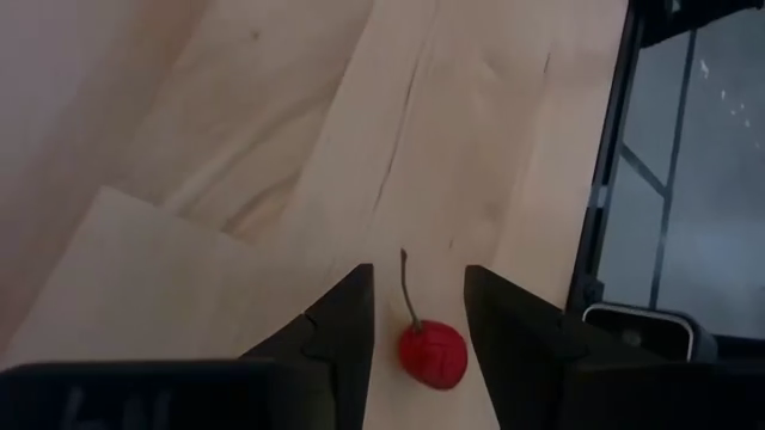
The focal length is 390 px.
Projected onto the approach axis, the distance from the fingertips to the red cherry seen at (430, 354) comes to 0.7 in.
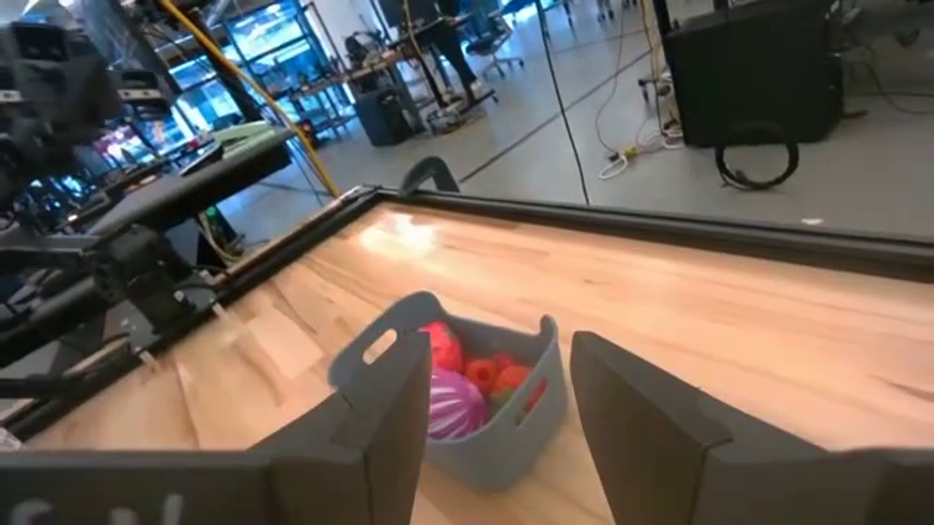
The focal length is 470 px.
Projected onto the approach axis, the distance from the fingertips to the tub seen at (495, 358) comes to 7.4 in.
